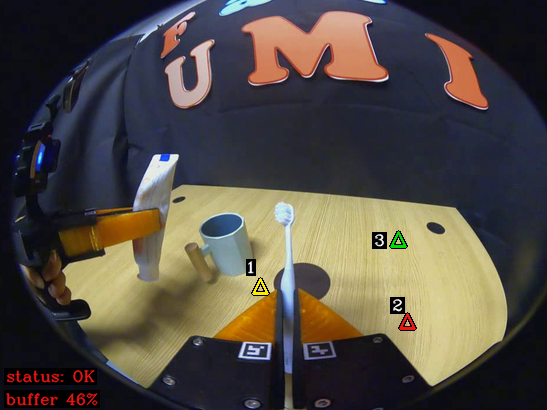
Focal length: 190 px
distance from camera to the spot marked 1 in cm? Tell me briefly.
Looks like 29.7 cm.
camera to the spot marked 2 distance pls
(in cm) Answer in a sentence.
It's 18.2 cm away.
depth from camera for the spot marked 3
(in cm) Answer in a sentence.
It's roughly 35.7 cm from the lens.
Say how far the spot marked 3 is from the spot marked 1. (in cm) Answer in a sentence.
I'd say 31.8 cm.
